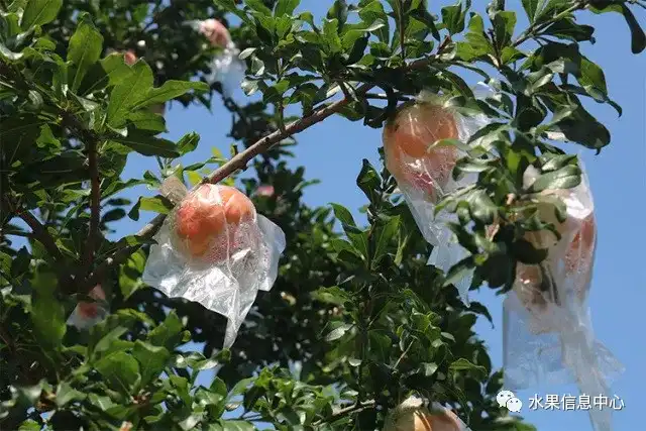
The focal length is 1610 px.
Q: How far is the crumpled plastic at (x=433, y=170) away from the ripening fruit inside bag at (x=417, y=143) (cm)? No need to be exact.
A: 3 cm
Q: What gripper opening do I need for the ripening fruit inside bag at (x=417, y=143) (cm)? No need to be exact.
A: 8 cm
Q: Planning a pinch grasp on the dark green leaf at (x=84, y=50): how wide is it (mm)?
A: 27 mm
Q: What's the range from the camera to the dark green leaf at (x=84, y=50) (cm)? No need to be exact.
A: 136 cm
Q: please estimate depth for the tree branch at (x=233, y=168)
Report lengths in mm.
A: 1491 mm
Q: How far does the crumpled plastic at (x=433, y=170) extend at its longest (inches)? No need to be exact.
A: 7 in
